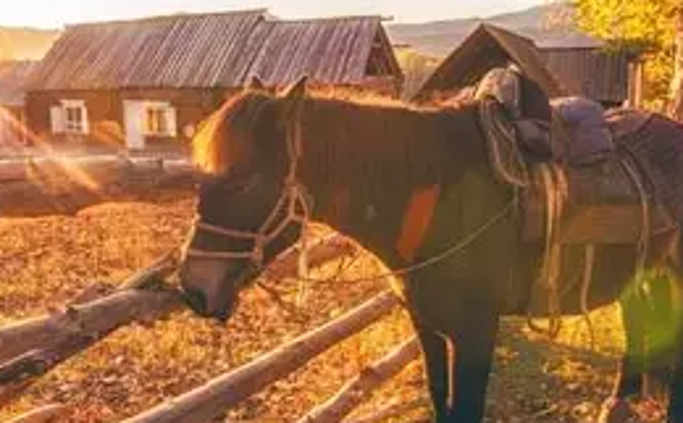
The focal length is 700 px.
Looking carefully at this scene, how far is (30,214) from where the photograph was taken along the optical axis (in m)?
3.65

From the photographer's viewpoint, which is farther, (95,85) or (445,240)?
(95,85)

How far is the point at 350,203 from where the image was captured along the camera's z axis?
12.0 feet

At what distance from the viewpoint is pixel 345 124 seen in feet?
11.7

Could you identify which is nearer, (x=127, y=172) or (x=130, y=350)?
(x=127, y=172)

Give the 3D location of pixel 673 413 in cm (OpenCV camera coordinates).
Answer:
(229, 138, 543)

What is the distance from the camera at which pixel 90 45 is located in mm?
30553

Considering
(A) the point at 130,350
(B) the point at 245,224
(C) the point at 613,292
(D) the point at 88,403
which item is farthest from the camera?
(A) the point at 130,350

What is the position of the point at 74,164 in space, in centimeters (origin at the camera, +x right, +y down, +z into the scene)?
(-154, -27, 386)

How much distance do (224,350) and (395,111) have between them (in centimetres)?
470

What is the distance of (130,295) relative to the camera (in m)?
3.90

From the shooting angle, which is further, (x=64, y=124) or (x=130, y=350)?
(x=64, y=124)

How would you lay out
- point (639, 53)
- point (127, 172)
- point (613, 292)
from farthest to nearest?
point (639, 53), point (613, 292), point (127, 172)

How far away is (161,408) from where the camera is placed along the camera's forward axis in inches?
162

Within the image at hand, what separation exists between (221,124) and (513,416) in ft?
12.2

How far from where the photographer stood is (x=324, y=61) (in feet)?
88.4

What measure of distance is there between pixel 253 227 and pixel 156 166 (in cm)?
137

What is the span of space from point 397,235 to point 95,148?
27469 mm

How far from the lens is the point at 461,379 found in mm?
4092

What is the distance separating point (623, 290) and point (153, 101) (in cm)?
2529

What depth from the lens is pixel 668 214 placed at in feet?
16.6

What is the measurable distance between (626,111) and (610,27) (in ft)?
55.2

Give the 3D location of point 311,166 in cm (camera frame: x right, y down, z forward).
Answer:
(-16, -23, 348)
